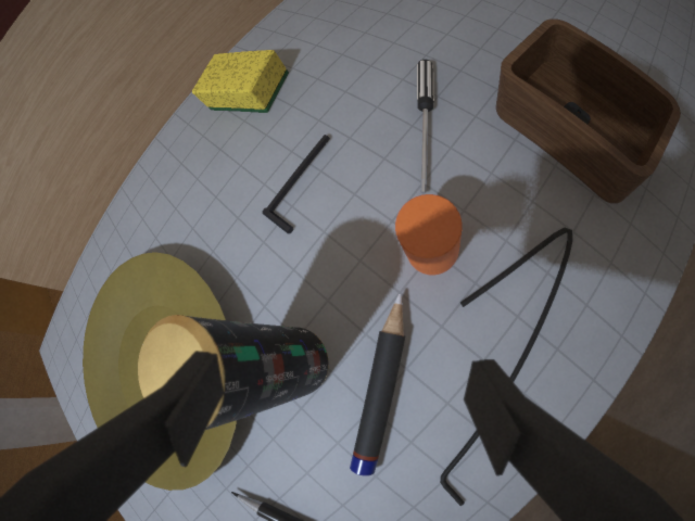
**distance from camera to the marker located at (379, 393)? In centimeters, please. Tell me briefly.**
The depth is 21.3 cm.

**Need depth of the hex key located at (289, 185) from the camera. In centimeters, please. Tell me briefly.**
About 28.2 cm.

**Would you say the screwdriver located at (425, 107) or the can located at (243, 359) is farther from the camera? Tell me briefly.**
Looks like the screwdriver.

**At what distance from the camera does the plate located at (121, 342) appear? In centimeters, please. Tell me briefly.**
Close to 30.7 cm.

**How far does the bin located at (596, 92) lie from the point of view of this shot? In centimeters, please. Tell me briefly.**
Close to 22.3 cm.

**Find the depth of the cylinder located at (429, 233). In centimeters, please. Tell me briefly.**
Around 18.9 cm.

**So how far is the bin located at (596, 92) from the can located at (243, 359)? In centimeters, please. Tell me briefly.**
approx 33.9 cm

